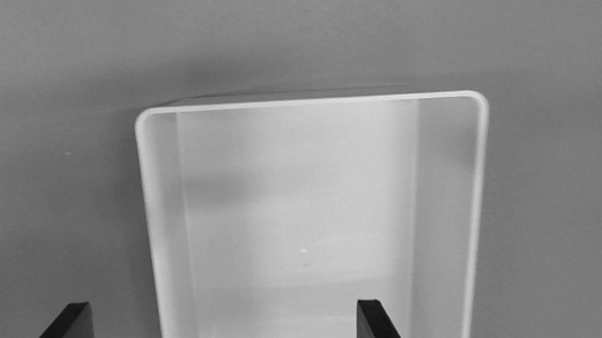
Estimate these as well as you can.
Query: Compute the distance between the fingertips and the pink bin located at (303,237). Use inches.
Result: My estimate: 10.9 inches.
